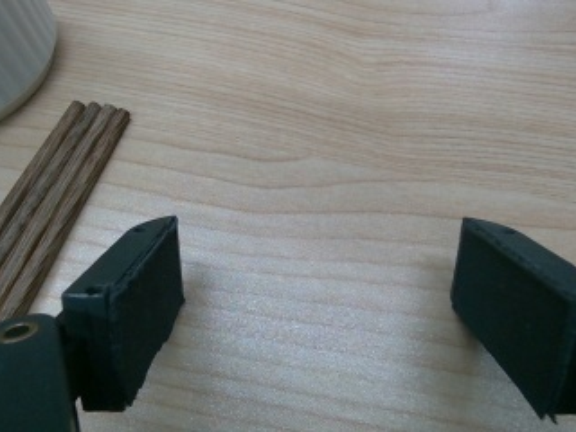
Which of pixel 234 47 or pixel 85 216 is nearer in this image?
pixel 85 216

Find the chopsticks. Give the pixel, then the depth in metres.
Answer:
(20, 225), 0.109 metres

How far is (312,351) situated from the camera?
3.84 inches

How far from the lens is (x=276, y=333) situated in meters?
0.10

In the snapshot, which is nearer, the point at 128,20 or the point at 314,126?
the point at 314,126

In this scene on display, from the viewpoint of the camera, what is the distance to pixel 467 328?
10.1 centimetres

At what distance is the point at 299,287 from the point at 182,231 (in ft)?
0.12

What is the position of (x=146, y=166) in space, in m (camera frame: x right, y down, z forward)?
(-0.045, -0.016, 0.123)

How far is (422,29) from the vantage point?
15.5 cm

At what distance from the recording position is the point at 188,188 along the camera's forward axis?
0.12 m

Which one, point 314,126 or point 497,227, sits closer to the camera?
point 497,227

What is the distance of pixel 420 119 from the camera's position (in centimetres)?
13.3

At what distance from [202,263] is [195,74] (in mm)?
74

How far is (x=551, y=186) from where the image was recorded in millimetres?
121

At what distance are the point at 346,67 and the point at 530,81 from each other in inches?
2.62

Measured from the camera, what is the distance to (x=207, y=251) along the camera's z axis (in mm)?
110

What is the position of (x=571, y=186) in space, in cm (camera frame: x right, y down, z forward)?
(8.8, -0.9, 12.1)

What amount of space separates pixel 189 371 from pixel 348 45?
0.13 m
